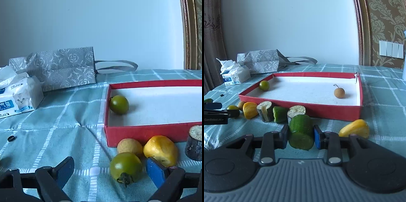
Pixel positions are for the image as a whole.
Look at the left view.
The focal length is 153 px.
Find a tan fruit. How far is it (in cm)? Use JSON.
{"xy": [129, 147], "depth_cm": 17.5}
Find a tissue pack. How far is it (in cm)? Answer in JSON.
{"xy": [14, 99], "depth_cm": 32.1}
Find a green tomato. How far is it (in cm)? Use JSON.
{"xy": [125, 167], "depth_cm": 14.4}
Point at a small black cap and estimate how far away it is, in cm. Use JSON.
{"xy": [11, 138], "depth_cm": 24.7}
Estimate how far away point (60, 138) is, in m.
0.24
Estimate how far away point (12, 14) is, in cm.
53.6
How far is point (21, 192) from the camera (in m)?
0.06
